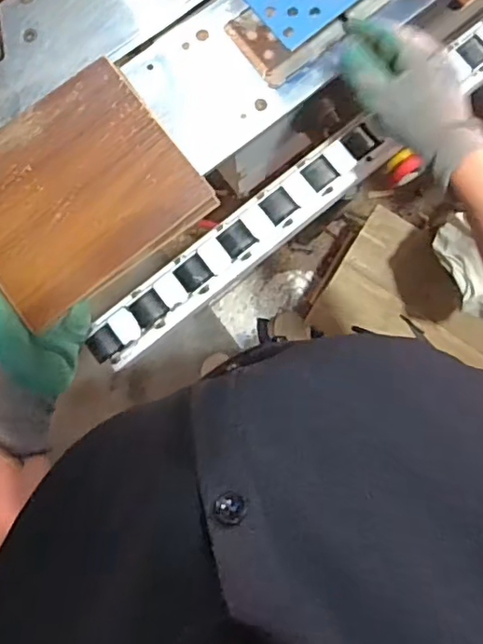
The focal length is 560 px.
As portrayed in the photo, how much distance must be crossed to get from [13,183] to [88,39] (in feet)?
0.50

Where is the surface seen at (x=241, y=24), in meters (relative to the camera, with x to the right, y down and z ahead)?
(0.000, -0.292, 0.502)

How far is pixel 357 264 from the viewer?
1.17 meters

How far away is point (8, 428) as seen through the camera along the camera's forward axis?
436mm

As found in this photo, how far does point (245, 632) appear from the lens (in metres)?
0.21

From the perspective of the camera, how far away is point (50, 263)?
0.47 meters

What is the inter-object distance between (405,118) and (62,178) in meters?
0.29

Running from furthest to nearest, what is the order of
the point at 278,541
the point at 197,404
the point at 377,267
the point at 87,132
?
the point at 377,267 > the point at 87,132 > the point at 197,404 > the point at 278,541

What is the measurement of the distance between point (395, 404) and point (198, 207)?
0.27m

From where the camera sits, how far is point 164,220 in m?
0.47

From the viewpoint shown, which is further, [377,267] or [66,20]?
[377,267]

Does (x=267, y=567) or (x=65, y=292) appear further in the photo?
(x=65, y=292)

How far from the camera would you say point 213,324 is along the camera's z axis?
1436 millimetres

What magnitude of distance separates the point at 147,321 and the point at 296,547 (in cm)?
32.1

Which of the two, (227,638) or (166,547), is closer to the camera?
(227,638)

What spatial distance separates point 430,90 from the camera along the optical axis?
394 millimetres

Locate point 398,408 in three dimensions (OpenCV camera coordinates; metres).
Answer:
(0.070, 0.034, 0.265)

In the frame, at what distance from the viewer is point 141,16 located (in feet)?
1.59

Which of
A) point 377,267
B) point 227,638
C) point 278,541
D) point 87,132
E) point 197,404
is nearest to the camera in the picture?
point 227,638

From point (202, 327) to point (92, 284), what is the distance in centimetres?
94.7

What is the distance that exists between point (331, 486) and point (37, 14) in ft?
1.57

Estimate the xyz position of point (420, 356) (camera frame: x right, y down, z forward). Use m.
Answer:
(0.091, 0.014, 0.295)

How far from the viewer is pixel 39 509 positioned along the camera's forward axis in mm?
307
